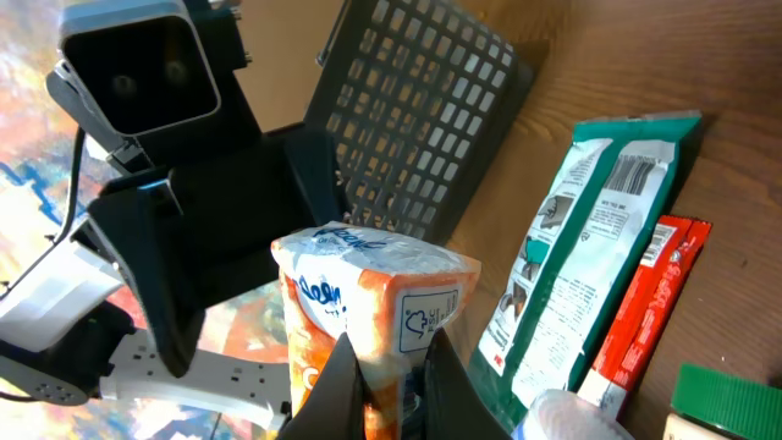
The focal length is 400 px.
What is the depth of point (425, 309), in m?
0.074
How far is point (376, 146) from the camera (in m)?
0.538
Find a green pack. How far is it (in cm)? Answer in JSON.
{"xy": [601, 207], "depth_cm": 32.7}
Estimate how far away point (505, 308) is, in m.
0.398
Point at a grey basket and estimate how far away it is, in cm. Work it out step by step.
Pixel: (424, 81)
Endpoints: (322, 73), (492, 158)
Span in pixels = √((492 - 322)² + (158 - 73)²) = 190 px
True span ≈ 26.7 cm
Distance from the camera = focal length × true span / span in pixels = 400 × 26.7 / 190 = 56.2 cm
